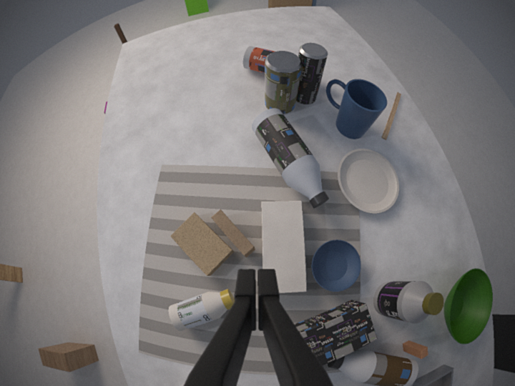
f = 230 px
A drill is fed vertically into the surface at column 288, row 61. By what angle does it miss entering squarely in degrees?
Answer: 0°.
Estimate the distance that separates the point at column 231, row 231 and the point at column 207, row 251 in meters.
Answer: 0.051m.
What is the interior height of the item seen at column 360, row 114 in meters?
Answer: 0.094m.
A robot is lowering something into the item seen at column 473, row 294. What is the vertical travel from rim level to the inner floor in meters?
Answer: 0.057m.
